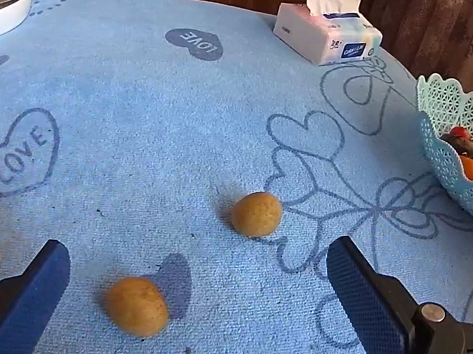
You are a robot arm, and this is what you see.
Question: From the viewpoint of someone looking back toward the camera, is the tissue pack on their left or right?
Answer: left

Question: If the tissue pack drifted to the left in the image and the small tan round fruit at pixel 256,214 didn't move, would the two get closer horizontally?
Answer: yes

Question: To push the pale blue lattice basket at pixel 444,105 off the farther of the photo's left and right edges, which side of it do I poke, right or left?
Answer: right

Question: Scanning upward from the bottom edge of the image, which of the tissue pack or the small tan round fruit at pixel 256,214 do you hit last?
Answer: the tissue pack

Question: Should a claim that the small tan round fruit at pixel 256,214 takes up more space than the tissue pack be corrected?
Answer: yes

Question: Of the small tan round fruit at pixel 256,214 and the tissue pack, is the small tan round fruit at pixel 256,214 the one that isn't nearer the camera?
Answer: no

